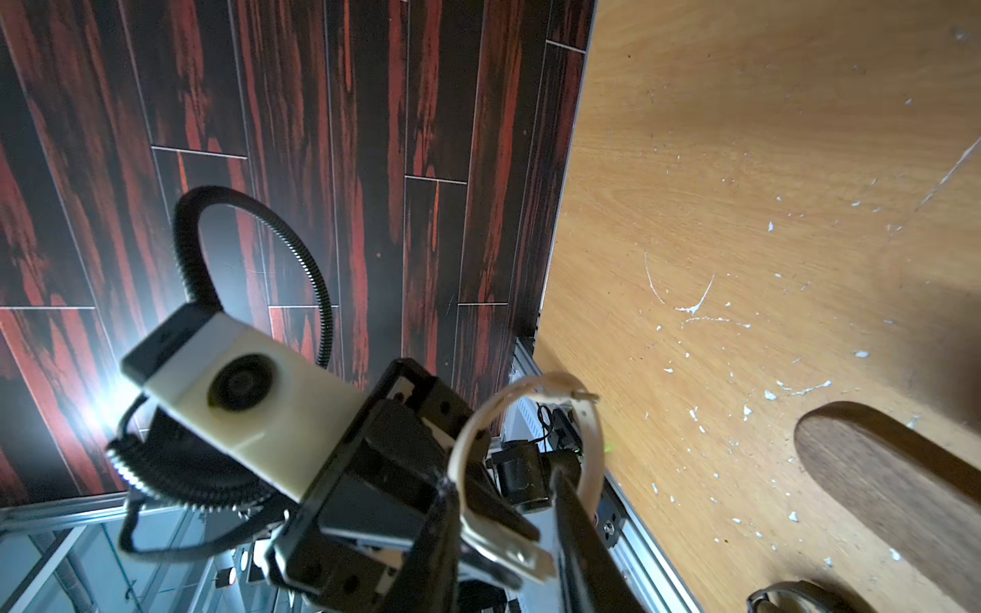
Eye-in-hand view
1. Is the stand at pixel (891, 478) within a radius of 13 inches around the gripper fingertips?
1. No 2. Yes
2
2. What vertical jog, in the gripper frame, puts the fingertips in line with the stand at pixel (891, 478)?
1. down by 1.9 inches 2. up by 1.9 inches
1
